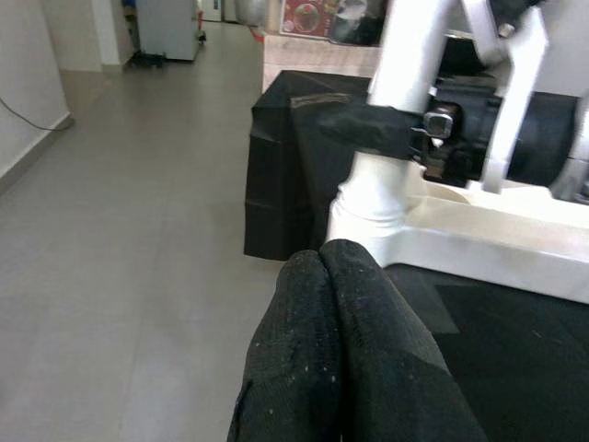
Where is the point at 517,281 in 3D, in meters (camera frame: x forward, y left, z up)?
(0.284, -0.169, -0.049)

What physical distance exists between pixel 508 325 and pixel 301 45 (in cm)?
113.8

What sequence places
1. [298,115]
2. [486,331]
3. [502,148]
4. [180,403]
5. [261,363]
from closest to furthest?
[261,363], [502,148], [486,331], [298,115], [180,403]

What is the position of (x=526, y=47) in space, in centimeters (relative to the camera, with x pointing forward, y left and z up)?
(16.1, -10.0, 7.4)

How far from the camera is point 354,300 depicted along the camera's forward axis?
2.73 inches

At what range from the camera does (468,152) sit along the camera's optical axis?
180mm

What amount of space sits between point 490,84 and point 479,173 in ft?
0.137

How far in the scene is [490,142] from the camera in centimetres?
17.4

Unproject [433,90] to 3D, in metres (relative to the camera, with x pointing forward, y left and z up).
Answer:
(0.193, -0.071, 0.066)

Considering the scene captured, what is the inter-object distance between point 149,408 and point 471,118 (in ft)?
2.953

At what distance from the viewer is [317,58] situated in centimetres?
122.4

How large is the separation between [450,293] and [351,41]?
1142 mm

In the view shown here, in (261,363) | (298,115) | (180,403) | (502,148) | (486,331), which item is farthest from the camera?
(180,403)

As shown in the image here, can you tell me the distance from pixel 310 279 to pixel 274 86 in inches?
30.27

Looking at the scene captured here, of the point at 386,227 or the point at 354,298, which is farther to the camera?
the point at 386,227

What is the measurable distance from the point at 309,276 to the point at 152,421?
0.904m

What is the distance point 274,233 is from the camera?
0.985 metres

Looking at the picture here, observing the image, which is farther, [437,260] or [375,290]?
[437,260]

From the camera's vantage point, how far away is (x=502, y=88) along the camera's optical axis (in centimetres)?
17.5

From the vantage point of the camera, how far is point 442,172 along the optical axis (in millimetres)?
190

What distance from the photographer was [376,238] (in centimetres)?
27.5

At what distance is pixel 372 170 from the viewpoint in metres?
0.244

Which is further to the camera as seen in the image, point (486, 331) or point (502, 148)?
point (486, 331)
